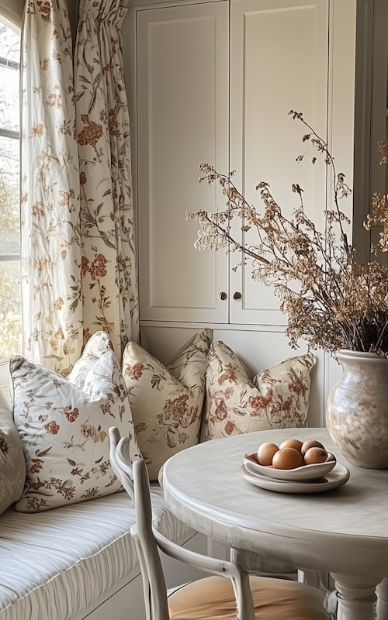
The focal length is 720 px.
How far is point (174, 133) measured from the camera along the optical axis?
3.06m

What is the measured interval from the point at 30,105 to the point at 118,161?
467 mm

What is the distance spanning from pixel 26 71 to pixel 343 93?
47.1 inches

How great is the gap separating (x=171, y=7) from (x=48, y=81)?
26.4 inches

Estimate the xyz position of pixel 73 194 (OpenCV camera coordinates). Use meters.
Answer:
(-0.46, -0.44, 2.77)

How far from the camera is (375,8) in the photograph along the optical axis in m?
2.99

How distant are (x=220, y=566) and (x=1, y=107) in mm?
1967

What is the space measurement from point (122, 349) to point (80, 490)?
31.9 inches

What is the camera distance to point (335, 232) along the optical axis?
2.81 meters

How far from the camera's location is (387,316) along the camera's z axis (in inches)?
64.9

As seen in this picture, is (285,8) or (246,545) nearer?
(246,545)

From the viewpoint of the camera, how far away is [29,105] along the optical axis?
8.84 feet

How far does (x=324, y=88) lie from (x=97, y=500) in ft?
5.74

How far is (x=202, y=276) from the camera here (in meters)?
3.04

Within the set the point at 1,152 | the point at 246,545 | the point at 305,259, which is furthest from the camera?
the point at 1,152

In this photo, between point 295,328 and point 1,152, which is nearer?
point 295,328

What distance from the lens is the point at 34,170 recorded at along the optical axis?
8.86 feet

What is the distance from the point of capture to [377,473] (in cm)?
168

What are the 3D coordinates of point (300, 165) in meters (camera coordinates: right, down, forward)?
(0.42, -0.57, 2.87)

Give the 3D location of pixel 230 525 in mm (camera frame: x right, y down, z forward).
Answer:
(71, 418, 1399)

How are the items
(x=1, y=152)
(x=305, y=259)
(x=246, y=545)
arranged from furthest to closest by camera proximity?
(x=1, y=152)
(x=305, y=259)
(x=246, y=545)

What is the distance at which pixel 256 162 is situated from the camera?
2.93 meters
